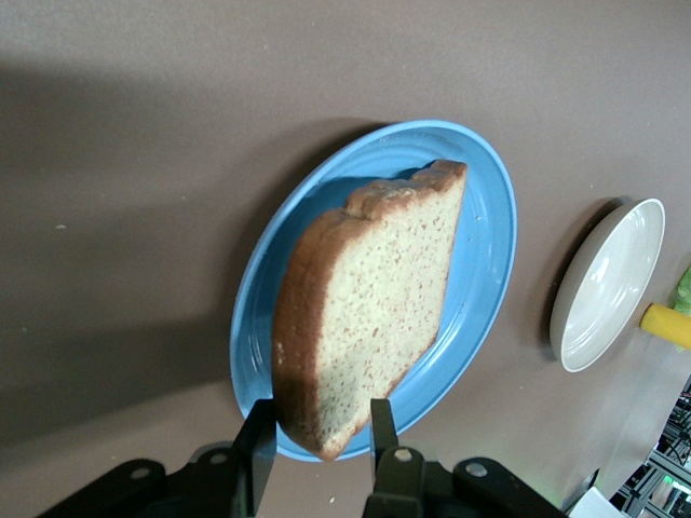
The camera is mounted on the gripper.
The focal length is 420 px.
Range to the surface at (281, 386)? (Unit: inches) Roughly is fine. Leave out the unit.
6
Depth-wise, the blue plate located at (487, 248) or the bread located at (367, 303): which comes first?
bread
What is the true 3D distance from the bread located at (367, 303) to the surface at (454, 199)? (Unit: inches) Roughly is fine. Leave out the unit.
3
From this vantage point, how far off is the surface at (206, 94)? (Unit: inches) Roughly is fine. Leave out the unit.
6
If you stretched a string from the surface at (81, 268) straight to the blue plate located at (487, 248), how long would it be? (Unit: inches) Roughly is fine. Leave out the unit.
9
